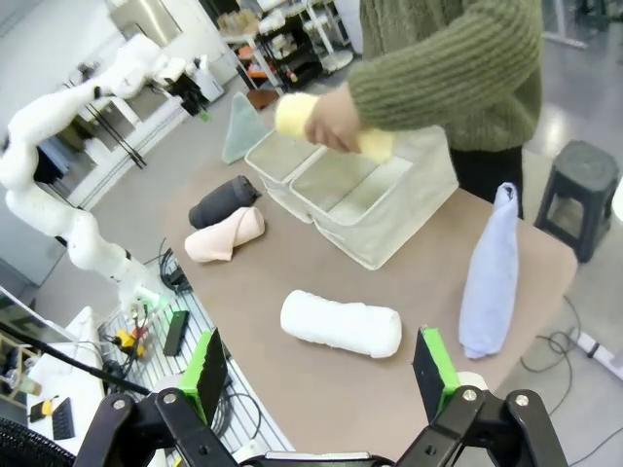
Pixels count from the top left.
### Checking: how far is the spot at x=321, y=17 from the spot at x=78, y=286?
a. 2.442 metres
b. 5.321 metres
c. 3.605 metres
c

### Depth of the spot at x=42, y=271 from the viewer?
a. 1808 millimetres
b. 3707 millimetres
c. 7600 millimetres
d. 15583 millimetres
b

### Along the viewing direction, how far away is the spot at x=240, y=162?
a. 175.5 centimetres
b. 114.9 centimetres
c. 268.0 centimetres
b

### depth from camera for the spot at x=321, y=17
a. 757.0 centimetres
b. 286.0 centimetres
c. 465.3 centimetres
b

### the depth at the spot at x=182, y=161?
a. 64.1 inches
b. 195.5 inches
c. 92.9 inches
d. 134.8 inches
d

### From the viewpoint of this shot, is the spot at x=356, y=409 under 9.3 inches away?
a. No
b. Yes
a

